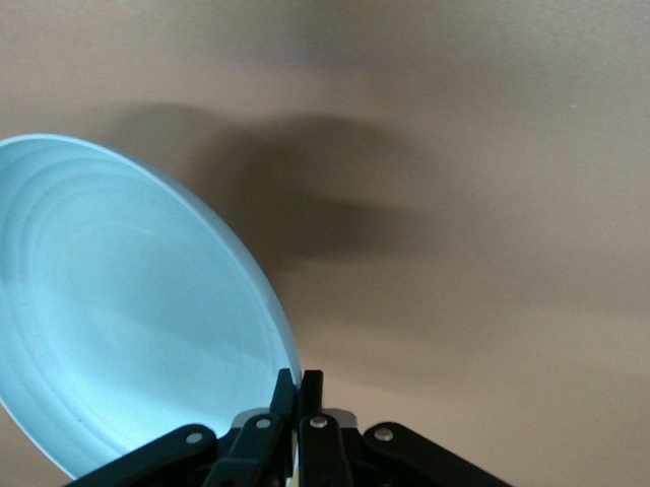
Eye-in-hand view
depth from camera for the blue plate at 133,305
[inches] Return JSON.
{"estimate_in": 7.8}
The spot at 527,123 is how far from the camera (inches)? Return JSON.
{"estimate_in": 7.1}
Guess how far the spot at 629,47 is from the lens. [inches] Return JSON.
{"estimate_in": 6.2}
Now determine: the spot at 173,130 or the spot at 318,402, which is farther from the camera? Return JSON.
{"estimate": "spot at 173,130"}
What is the true 3D distance from the blue plate at 133,305 to the spot at 629,47 (inches)? Return JSON.
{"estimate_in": 9.8}
What distance separates the spot at 519,366 from the camera (inches)? Return JSON.
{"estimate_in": 10.1}
Measure how far the spot at 318,402 and the spot at 527,123 are from each other. [inches] Return JSON.
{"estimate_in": 6.0}
Could you estimate how far the spot at 147,264 is from the camera (inches)? Return JSON.
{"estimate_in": 7.3}
